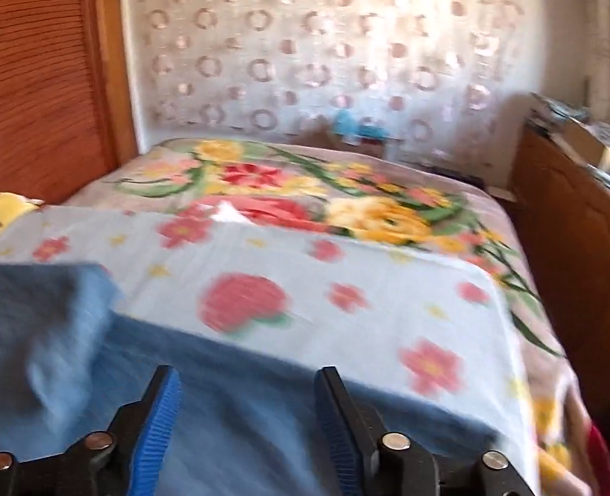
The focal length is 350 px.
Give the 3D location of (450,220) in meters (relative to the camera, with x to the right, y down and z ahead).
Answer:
(0.422, -0.085, 0.982)

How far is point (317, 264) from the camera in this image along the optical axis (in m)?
0.298

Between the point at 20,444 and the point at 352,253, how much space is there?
0.288 m

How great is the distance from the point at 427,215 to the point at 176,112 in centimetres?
173.7

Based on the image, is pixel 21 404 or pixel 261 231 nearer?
pixel 21 404

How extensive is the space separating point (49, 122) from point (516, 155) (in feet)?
7.453

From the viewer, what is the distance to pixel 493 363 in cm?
22.4

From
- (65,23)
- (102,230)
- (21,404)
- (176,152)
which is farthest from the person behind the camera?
(176,152)

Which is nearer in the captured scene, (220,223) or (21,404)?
(21,404)

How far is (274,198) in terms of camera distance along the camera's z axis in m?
0.975

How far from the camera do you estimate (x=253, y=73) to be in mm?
1890

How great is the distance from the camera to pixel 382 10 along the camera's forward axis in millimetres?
1607

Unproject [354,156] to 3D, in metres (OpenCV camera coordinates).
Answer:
(0.202, -0.359, 1.379)

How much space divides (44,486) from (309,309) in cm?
21.3

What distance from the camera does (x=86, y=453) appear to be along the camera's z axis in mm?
58

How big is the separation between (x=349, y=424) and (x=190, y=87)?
7.346 ft

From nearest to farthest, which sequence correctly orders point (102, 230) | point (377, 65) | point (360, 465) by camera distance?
point (360, 465) → point (102, 230) → point (377, 65)

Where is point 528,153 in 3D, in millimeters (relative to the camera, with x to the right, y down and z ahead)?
(1269, -557, 1684)

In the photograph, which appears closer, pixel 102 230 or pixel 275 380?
pixel 275 380

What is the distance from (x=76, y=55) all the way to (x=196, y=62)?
1.031 m

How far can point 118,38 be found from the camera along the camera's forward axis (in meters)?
1.607

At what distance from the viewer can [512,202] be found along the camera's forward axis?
1.784 m

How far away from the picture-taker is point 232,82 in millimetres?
1929
